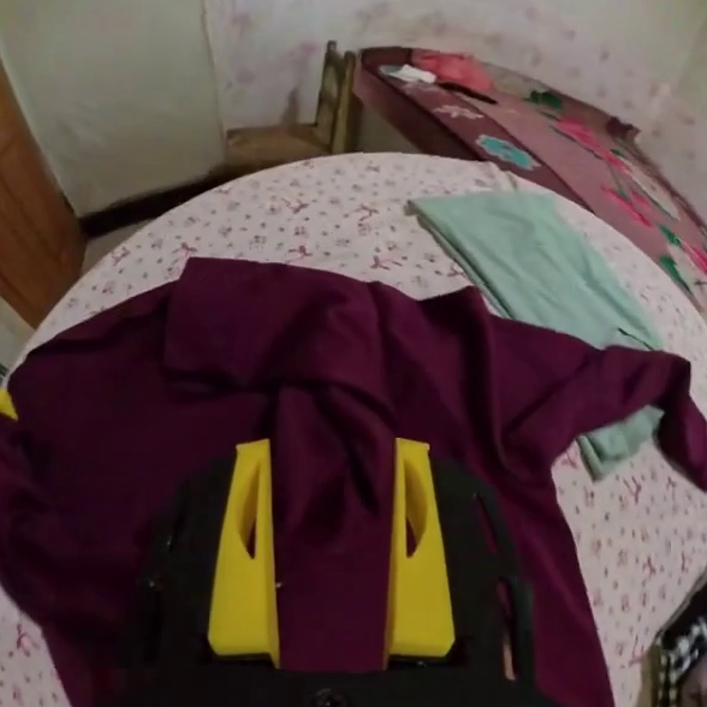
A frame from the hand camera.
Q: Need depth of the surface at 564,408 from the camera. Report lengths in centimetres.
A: 24.7 centimetres
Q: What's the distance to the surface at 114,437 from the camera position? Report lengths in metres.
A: 0.198 metres
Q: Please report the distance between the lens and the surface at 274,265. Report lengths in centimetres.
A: 30.1 centimetres
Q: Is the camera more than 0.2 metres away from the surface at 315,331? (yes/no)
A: Yes
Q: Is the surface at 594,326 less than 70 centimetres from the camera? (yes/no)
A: Yes
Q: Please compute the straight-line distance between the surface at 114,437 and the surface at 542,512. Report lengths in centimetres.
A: 32.6 centimetres
